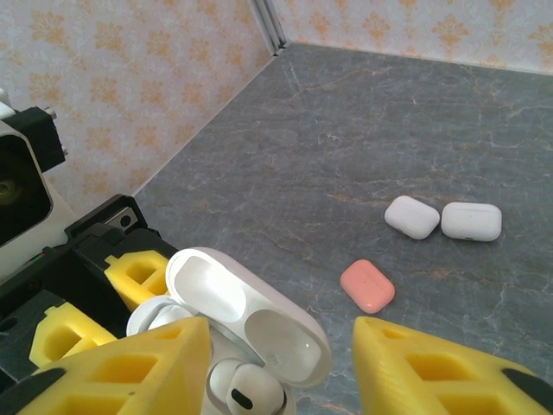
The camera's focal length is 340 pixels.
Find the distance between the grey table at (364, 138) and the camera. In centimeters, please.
53.2 cm

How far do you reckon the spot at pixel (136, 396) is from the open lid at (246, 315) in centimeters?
5.0 cm

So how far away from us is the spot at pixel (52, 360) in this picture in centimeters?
10.8 cm

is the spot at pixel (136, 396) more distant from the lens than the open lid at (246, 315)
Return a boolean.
false

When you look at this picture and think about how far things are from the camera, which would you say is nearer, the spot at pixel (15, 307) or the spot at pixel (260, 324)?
the spot at pixel (260, 324)

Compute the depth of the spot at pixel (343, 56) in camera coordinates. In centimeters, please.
68.5 cm

